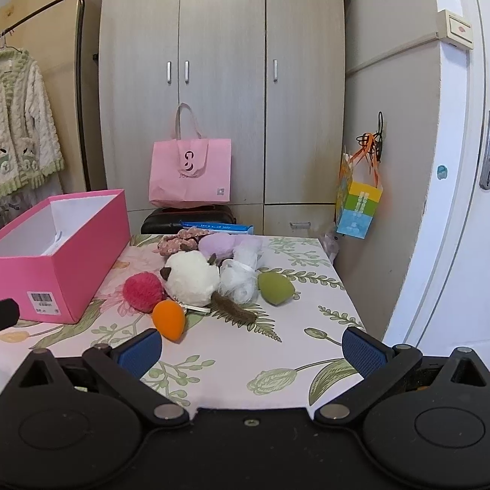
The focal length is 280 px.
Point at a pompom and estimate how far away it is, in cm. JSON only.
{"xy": [144, 291], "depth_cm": 35.3}
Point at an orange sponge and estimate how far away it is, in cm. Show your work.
Position in the image: (168, 319)
Opposite edges: (152, 309), (186, 329)
Size in the image = sqrt((186 - 152)**2 + (329 - 309)**2) = 39 px
Real size ~ 4.7 cm
Distance from the camera = focal length * real size / size in the image = 280 * 4.7 / 39 = 33.7 cm
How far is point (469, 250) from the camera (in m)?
0.62
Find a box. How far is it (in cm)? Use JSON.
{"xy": [54, 279], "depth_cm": 28.6}
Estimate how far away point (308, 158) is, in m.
1.13
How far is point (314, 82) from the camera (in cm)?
95.8
